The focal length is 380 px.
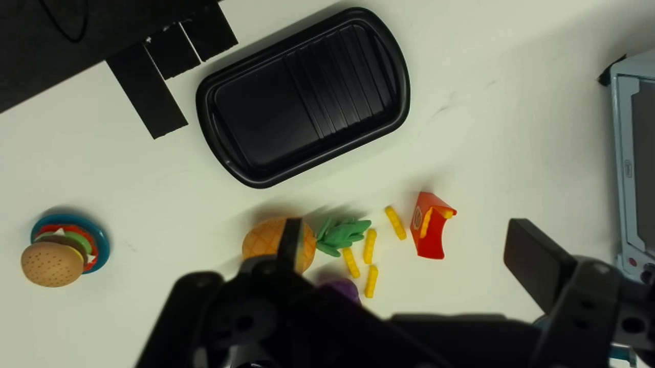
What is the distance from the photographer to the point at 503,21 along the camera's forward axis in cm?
46.6

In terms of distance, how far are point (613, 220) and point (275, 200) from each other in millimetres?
514

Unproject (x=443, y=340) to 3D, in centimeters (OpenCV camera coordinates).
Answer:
(2.7, 3.6, 8.8)

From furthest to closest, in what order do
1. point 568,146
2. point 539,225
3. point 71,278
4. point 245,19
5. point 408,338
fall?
point 539,225, point 568,146, point 71,278, point 245,19, point 408,338

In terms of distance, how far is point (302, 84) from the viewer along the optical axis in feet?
1.53

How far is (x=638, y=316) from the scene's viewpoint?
0.11m

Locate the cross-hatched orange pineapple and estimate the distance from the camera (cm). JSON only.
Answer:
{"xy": [264, 239], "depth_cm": 47.9}

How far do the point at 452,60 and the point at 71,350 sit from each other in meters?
0.71

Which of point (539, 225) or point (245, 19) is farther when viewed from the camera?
point (539, 225)

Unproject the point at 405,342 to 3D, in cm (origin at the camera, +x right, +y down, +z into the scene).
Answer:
(1.6, 3.2, 7.7)

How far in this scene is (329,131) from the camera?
490 millimetres

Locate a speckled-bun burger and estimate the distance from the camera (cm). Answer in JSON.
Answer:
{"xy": [52, 264], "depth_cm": 47.3}

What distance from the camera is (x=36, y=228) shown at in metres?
0.50

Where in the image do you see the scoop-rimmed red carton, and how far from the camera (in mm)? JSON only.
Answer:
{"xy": [434, 232], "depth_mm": 507}

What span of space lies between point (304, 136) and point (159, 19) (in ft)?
0.71

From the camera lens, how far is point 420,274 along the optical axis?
58.8 cm

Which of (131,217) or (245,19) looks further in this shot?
(131,217)

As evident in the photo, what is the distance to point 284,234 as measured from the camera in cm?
14.2

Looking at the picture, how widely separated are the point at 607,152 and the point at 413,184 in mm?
280

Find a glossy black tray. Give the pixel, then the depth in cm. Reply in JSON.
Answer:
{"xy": [266, 120], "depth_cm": 47.9}

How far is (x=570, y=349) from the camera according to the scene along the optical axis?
2.93 inches
